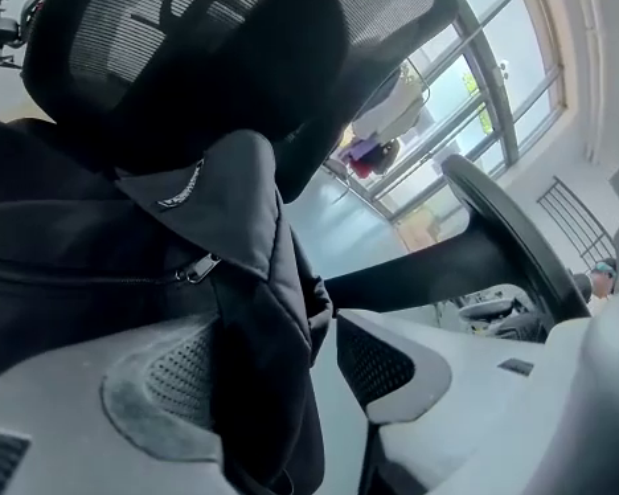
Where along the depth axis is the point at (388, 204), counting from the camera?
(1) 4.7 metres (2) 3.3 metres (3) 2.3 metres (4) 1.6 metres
2
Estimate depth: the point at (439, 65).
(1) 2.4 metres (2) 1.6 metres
2
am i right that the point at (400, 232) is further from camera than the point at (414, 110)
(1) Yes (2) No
1
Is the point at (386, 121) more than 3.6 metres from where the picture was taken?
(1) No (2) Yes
1
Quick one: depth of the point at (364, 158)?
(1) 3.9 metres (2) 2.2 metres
2
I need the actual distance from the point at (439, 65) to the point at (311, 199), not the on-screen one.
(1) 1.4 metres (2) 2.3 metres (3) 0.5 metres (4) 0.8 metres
2
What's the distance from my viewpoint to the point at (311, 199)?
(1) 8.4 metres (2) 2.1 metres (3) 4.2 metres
2
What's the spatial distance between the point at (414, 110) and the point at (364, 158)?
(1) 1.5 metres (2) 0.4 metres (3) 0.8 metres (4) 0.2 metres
3
